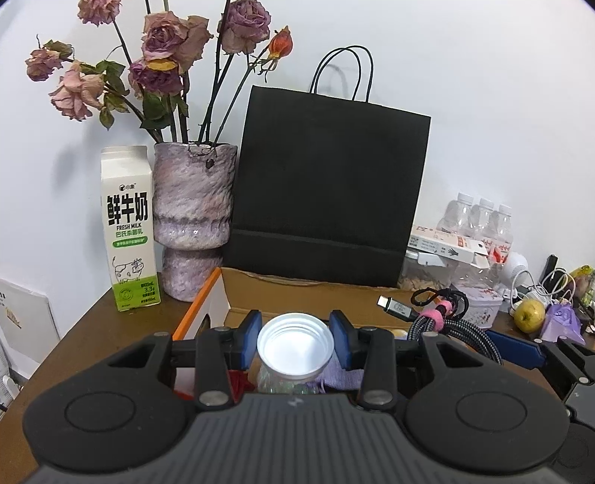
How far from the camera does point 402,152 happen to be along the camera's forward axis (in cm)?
34.1

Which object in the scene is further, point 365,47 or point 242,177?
point 365,47

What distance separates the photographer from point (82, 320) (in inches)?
11.82

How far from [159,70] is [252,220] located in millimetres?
227

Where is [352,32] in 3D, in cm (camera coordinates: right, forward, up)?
(9.7, 38.5, 36.9)

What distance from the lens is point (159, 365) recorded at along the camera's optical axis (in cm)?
7.1

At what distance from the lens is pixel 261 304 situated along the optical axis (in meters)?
0.398

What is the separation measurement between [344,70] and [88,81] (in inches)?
15.36

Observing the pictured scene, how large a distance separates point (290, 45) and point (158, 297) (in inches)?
14.86

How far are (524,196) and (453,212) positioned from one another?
0.232m

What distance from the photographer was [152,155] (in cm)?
34.3

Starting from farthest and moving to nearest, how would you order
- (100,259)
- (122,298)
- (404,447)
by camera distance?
(100,259), (122,298), (404,447)

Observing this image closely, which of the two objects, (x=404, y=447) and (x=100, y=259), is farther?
(x=100, y=259)

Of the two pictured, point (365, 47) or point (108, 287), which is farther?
point (108, 287)

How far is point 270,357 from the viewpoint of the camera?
0.126 metres

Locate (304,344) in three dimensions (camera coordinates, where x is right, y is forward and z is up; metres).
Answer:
(0.003, 0.132, -0.051)

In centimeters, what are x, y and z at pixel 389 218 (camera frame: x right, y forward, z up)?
(12.7, 37.1, 3.2)

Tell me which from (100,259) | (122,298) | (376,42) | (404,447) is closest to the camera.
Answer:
(404,447)

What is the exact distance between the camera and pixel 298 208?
0.372 m

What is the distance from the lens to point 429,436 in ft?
0.139

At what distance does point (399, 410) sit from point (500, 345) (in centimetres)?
15.8

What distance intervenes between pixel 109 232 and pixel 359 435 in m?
0.371

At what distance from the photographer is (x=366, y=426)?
0.159 ft
